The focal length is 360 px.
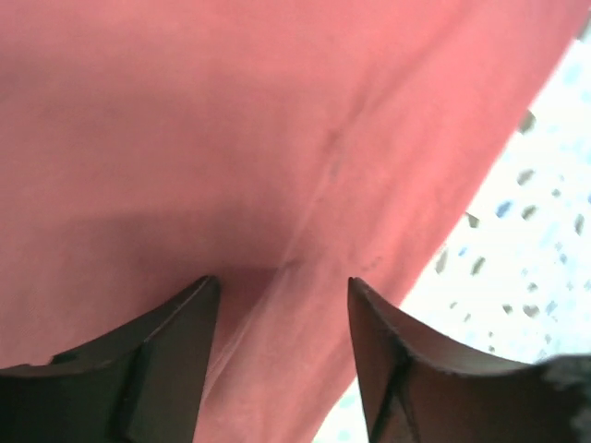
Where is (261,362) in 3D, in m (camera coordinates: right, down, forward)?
(-0.020, 0.069, 0.180)

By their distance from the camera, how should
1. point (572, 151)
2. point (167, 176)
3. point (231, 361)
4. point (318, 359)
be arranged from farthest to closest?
point (572, 151), point (318, 359), point (231, 361), point (167, 176)

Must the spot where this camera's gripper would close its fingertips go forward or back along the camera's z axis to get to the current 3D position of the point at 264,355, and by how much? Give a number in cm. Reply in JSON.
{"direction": "forward", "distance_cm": 3.1}

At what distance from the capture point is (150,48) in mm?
116

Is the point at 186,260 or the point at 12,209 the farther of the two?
the point at 186,260

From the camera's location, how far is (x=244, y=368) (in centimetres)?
17.6

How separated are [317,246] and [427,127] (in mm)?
83

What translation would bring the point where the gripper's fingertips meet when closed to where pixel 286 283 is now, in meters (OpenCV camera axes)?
(0.001, 0.004, 0.024)

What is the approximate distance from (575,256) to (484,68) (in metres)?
0.222

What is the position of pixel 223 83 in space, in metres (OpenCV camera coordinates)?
(-0.028, -0.051, 0.130)

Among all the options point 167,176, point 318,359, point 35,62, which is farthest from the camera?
point 318,359

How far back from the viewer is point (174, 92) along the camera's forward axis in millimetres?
124

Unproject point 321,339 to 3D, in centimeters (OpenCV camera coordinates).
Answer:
(1.1, 6.2, 19.5)

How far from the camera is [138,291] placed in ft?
0.456

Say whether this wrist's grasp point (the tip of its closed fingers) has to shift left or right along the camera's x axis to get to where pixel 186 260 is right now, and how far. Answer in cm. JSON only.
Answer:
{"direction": "left", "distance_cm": 3.8}

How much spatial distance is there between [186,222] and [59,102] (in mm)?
56

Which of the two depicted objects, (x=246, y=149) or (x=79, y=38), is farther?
(x=246, y=149)

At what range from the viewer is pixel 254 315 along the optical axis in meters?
0.169

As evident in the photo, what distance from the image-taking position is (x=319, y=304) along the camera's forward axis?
0.187 metres

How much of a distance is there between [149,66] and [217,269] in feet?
0.263

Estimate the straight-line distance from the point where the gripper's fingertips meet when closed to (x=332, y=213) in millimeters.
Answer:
45

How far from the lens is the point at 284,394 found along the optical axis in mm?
195

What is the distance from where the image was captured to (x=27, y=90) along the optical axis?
0.344 feet

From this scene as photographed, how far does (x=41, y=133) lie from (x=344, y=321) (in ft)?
0.526

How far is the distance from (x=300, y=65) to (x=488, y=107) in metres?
0.121

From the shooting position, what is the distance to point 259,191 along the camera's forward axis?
0.151 m
